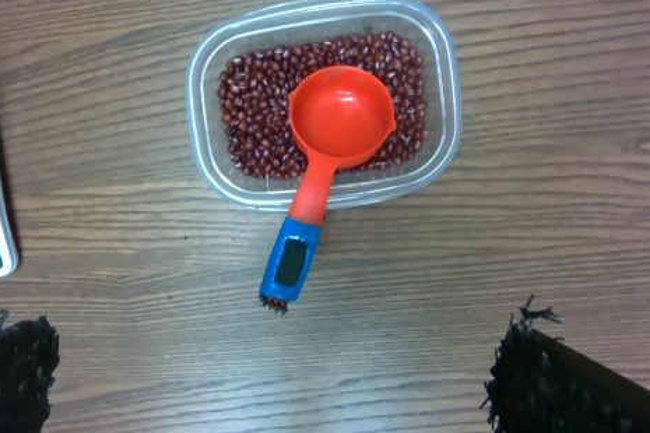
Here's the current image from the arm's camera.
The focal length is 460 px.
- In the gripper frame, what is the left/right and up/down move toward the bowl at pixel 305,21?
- 0.5 in to the right and 1.8 in up
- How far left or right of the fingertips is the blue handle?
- 0.4 in to the right
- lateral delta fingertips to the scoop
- 1.5 in to the right
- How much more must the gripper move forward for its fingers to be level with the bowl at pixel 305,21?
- 8.3 in
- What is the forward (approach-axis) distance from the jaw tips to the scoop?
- 8.2 in
